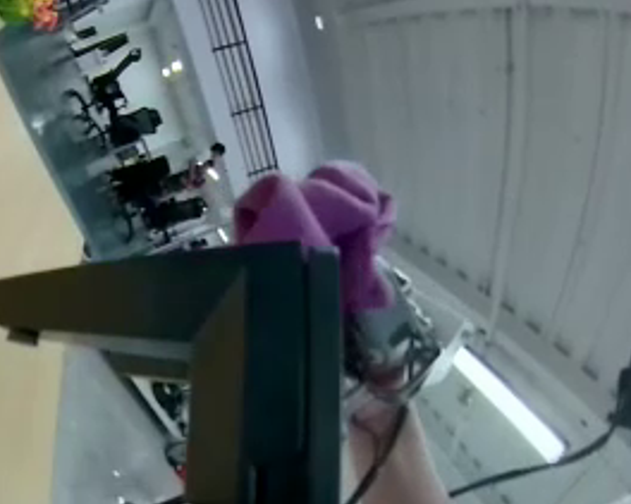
If you measured from the camera, would the point at (x=565, y=168) or the phone @ (x=280, y=392) be closer?
The phone @ (x=280, y=392).

How far would I have to move to get from the phone @ (x=280, y=392) to the point at (x=433, y=189) in a straight line?
Around 2.87 m.

how far between the point at (x=424, y=371) and the point at (x=536, y=161)
Around 2.05 m.

Seen from the camera, which is farther off, the point at (x=125, y=443) or the point at (x=424, y=371)?
The point at (x=125, y=443).

Please compute the straight-line distance between the point at (x=572, y=292) and the point at (x=440, y=249).
Around 1.13 m.

Depth check: is the point at (x=440, y=249) in front of the point at (x=536, y=161) from the camera's point of view? Yes or no?
No.

